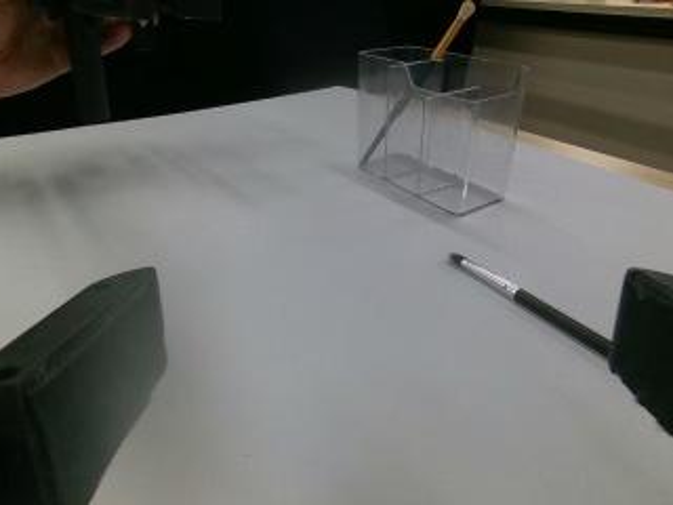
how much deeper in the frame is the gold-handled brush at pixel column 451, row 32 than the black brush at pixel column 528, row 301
Behind the black brush at pixel column 528, row 301, at a greater camera distance, sits the gold-handled brush at pixel column 451, row 32, by 0.113 m.
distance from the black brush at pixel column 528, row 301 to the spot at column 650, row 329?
The estimated distance from the spot at column 650, row 329 to the black brush at pixel column 528, row 301 is 0.178 m.
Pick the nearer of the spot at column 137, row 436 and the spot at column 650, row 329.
Of the spot at column 137, row 436 and the spot at column 650, row 329, the one in front from the camera's view is the spot at column 650, row 329.
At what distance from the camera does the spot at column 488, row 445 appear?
From the viewpoint of this photo, the spot at column 488, row 445 is 0.178 m away.
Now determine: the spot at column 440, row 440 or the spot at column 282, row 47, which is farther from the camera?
Comparing the spot at column 282, row 47 and the spot at column 440, row 440, the more distant object is the spot at column 282, row 47.
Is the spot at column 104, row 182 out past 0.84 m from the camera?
No
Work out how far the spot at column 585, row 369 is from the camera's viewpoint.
Measured from the camera, the spot at column 585, row 369 is 0.210 m away.
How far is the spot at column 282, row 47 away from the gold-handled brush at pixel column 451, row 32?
Measured point to point, the spot at column 282, row 47 and the gold-handled brush at pixel column 451, row 32 are 0.757 m apart.
